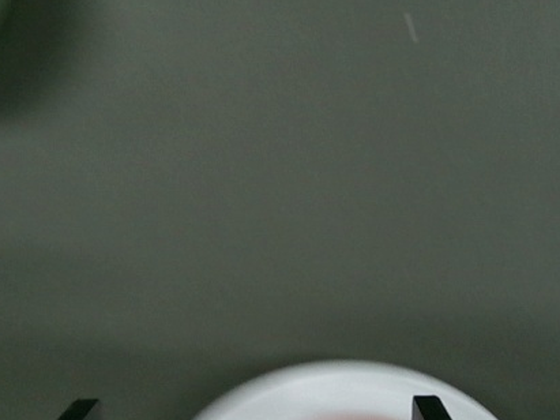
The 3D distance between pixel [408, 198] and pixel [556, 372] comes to 14 centimeters.
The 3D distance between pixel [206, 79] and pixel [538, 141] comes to 18 centimeters.
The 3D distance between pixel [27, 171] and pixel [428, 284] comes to 23 centimeters.
